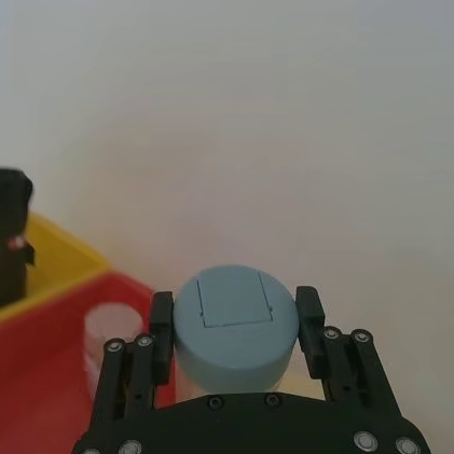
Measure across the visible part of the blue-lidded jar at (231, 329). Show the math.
Actual span ≈ 4.6 cm
Opposite edges: (175, 329), (298, 329)
Apparent span = 298 - 175 = 123 px
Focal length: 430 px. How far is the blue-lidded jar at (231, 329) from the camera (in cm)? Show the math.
Depth = focal length * actual span / apparent span = 430 * 4.6 / 123 = 16.1 cm
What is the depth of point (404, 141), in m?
0.323
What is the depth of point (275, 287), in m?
0.170
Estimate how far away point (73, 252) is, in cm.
48.2
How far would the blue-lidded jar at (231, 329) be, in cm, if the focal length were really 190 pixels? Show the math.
Depth = focal length * actual span / apparent span = 190 * 4.6 / 123 = 7.1 cm
